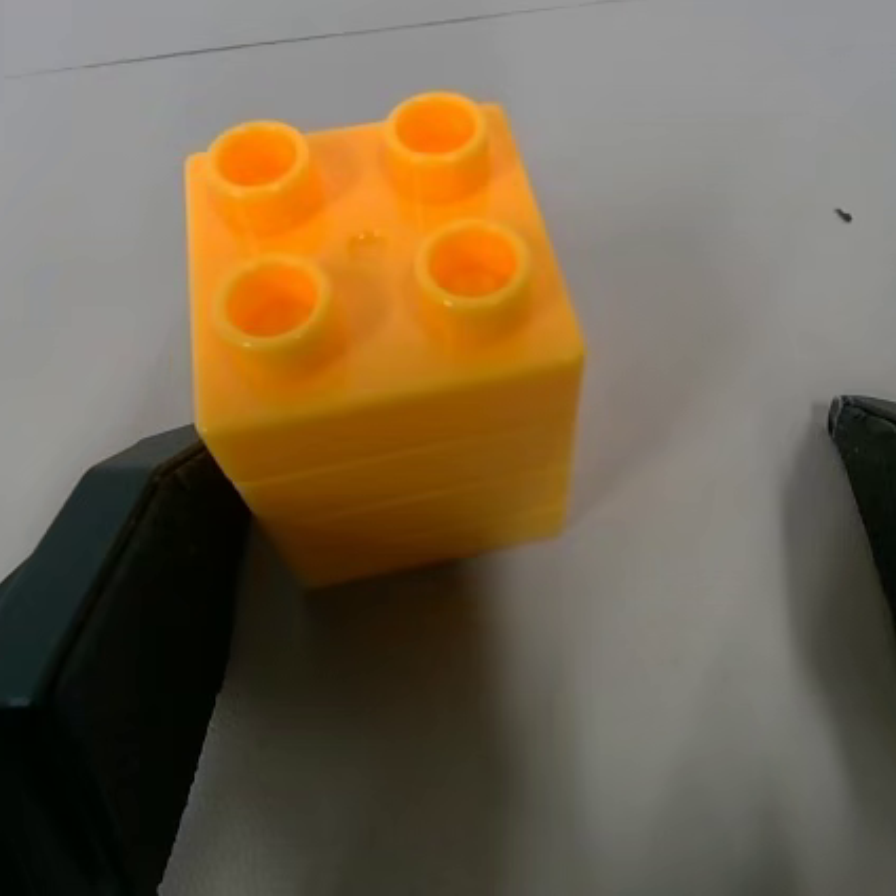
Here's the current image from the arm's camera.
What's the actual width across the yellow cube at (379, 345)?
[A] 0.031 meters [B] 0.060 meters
[A]
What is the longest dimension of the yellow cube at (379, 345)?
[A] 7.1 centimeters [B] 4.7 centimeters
[B]
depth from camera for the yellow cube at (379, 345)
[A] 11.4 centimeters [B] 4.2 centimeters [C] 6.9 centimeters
[C]
